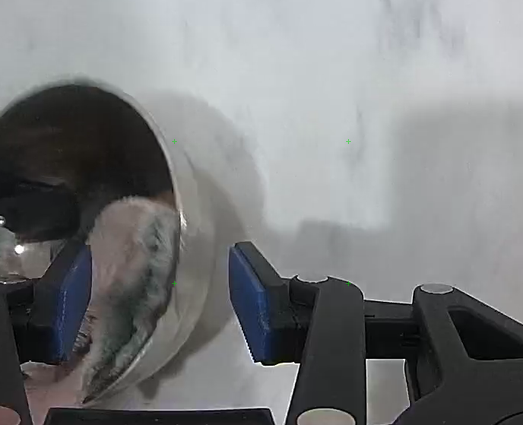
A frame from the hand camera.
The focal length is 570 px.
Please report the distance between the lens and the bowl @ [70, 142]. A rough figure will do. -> Around 8 in.
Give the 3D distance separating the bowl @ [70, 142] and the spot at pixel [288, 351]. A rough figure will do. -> Straight line: 5 in.
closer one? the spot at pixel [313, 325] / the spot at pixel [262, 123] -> The spot at pixel [313, 325] sits closer.
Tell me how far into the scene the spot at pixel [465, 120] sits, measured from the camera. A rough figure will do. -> I'd estimate 8 in.
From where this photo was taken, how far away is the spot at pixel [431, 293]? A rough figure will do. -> Approximately 4 in.
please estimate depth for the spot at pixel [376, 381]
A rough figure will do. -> Depth: 7 in.
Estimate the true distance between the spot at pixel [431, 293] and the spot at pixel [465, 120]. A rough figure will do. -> Approximately 5 in.
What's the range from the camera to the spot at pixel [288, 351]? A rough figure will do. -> Depth: 4 in.
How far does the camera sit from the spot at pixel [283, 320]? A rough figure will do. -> Depth: 4 in.
